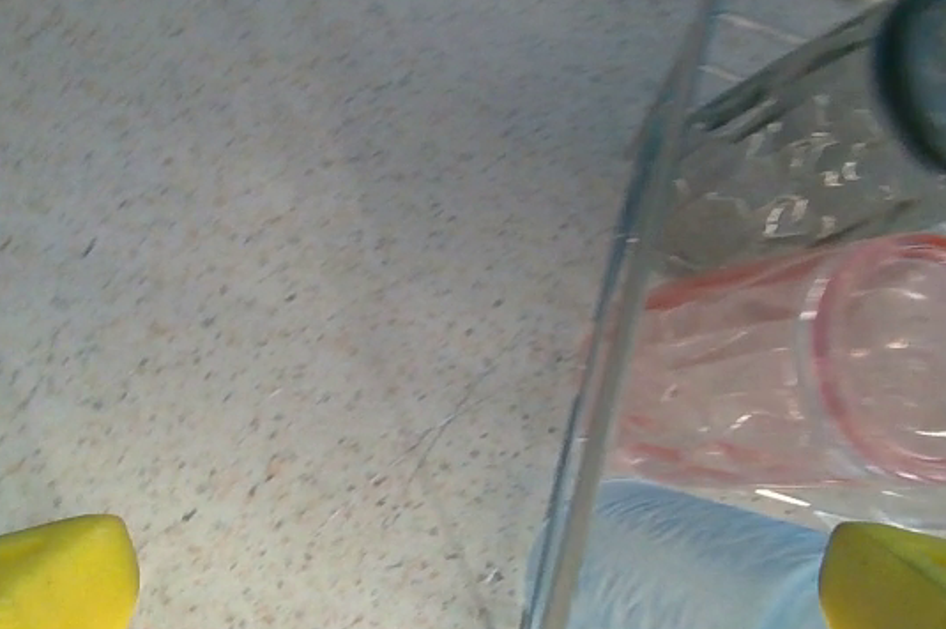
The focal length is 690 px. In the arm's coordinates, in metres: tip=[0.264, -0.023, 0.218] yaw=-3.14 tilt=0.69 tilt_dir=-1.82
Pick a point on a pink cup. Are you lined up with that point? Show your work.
Pink cup: pixel (863, 359)
Where the gripper would land, going straight down: (378, 477)
Offset right in the image ~ 0.099 m
Offset up in the image ~ 0.034 m
Image right, in the arm's axes = (cos(yaw), sin(yaw)) = (cos(-3.14), sin(-3.14)) = (-1.000, -0.002)
Image up, in the arm's axes = (-sin(yaw), cos(yaw)) = (0.002, -1.000)
Move = offset right * image right + offset up * image up = 0.099 * (-1.000, -0.002) + 0.034 * (0.002, -1.000) = (-0.099, -0.034) m
New position = tip + move = (0.264, -0.023) + (-0.099, -0.034) = (0.165, -0.057) m
Length of the move = sqrt((-0.099)**2 + (-0.034)**2) = 0.105 m
Lined up (within 0.02 m)? 0.105 >= 0.02, so no
